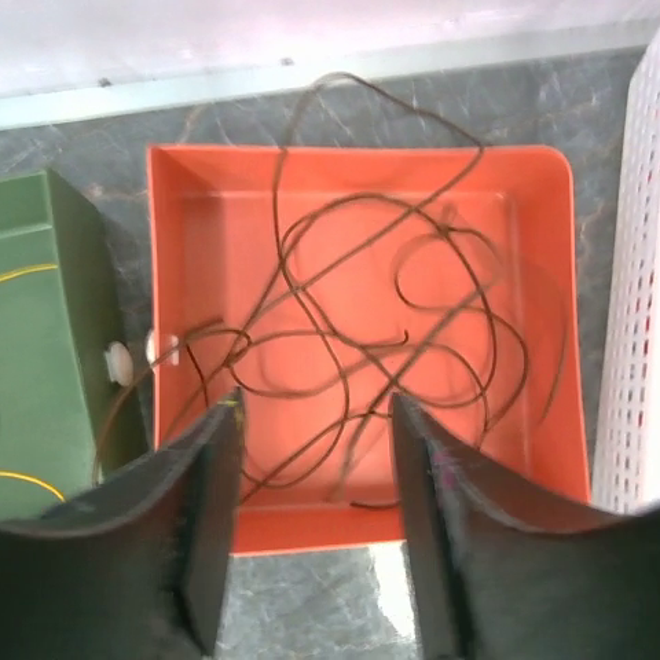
Query: Suppose a toy car drives from the green tray @ (32, 388) straight to the photo's left side. Does it have to cross the middle of the photo?
Result: no
Query: If someone blew on the orange tray @ (209, 191) from the side facing the middle of the photo, which way would it drift in the image, left or right?
Result: left
